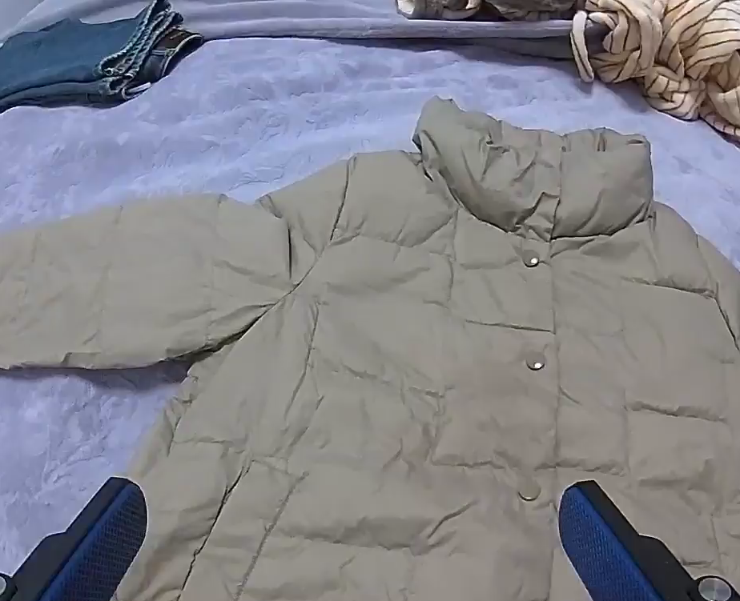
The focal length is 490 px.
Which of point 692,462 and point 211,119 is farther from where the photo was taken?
point 211,119

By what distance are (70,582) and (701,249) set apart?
21.08 inches

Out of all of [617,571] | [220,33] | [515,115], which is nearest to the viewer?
[617,571]

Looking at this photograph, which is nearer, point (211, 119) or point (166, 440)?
point (166, 440)

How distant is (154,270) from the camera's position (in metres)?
0.428

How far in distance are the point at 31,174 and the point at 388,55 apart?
49.3cm

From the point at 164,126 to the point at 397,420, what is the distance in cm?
44.7

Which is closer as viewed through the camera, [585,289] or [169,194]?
[585,289]

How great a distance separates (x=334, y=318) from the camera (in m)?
0.381

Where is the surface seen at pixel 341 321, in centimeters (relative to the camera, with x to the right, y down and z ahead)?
(-2.2, 1.6, 38.0)

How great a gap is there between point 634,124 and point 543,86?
0.438 feet

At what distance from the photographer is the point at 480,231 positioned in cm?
43.7

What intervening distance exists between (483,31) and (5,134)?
0.697 m

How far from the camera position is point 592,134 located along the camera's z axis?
47.9cm

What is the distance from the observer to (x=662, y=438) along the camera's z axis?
1.065ft

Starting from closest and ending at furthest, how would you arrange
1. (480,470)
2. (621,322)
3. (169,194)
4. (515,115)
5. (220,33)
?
1. (480,470)
2. (621,322)
3. (169,194)
4. (515,115)
5. (220,33)

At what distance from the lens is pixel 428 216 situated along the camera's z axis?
0.432 meters

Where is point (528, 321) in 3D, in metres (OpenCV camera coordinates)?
(0.125, 0.015, 0.381)

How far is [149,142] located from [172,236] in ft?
0.534

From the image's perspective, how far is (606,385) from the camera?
0.355 m

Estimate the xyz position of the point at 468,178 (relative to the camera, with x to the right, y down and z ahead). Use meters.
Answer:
(0.088, -0.110, 0.433)

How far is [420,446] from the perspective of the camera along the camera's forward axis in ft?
1.094

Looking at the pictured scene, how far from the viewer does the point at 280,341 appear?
375mm
